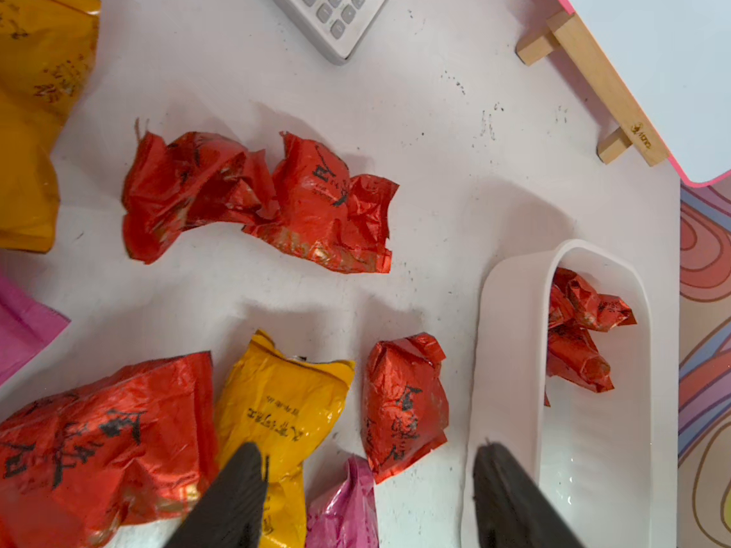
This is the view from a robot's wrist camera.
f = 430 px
the spot at pixel (73,185) observed depth: 184mm.
nearer to lens (the spot at pixel (616,504) / the spot at pixel (217,369)): The spot at pixel (217,369).
the spot at pixel (182,479) distance from viewpoint: 169mm.
range the spot at pixel (616,504) to the spot at pixel (171,272): 379mm.
direct distance the spot at pixel (182,479)–the spot at pixel (362,162): 187mm.
the spot at pixel (171,272) z distance from camera: 208mm.
